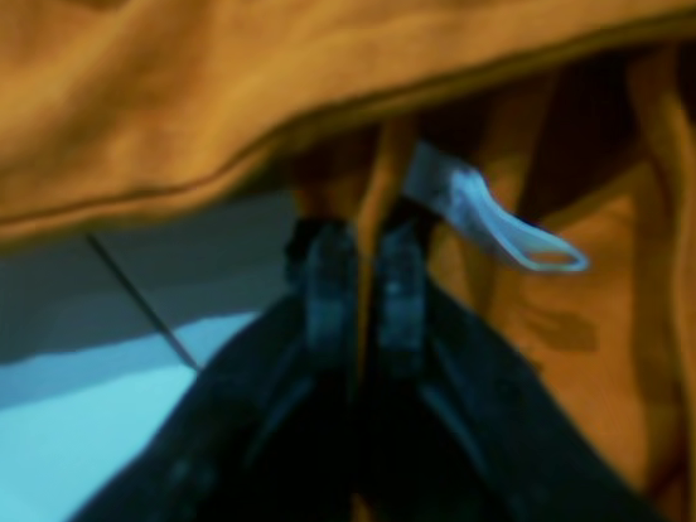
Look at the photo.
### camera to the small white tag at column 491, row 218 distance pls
Around 0.116 m.

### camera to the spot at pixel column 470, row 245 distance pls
Around 0.121 m.

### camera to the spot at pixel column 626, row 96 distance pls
Around 0.129 m.

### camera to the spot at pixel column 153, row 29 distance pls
Around 0.115 m.

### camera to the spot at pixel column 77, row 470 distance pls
Around 0.126 m.

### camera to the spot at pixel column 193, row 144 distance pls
Around 0.112 m.

